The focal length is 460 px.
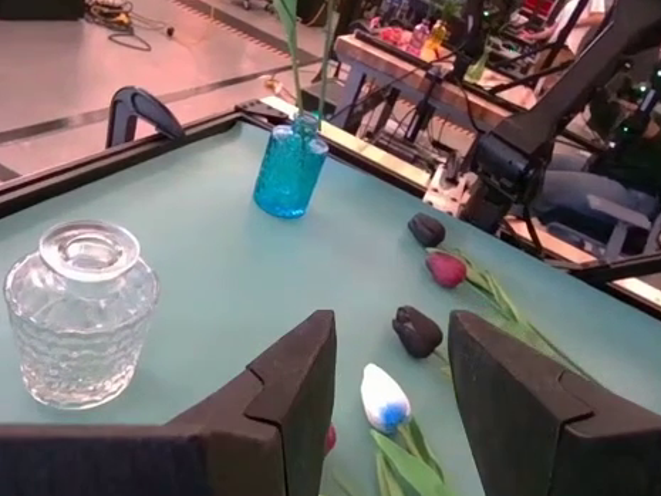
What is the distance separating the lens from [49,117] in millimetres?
2249

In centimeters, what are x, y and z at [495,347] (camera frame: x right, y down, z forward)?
(3.0, 1.8, 8.3)

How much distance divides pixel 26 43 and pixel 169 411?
10.930 feet

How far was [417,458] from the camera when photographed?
0.950 ft

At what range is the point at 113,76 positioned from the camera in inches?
113.58

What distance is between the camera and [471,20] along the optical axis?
5.193ft

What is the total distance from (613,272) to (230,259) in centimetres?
47.2

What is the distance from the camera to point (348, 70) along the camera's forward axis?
168.1 centimetres

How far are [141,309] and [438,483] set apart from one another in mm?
207

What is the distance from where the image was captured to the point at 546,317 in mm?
509

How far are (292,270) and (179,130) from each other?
0.772ft

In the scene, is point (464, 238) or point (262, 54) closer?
point (464, 238)

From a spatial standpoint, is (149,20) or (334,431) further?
(149,20)

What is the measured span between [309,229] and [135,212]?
6.79 inches

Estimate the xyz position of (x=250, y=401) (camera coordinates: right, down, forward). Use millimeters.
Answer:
(-11, 21, 63)

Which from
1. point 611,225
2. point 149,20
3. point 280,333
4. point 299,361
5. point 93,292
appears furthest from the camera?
point 149,20

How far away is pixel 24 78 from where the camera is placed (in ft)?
8.122

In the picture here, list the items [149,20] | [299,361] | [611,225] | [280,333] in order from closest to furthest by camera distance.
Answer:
1. [299,361]
2. [280,333]
3. [611,225]
4. [149,20]

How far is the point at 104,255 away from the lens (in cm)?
24.2

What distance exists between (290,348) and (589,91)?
0.599 metres

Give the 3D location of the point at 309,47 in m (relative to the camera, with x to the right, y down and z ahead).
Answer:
(-0.223, -2.160, 4.998)

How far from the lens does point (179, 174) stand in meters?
0.507

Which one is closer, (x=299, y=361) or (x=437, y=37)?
(x=299, y=361)
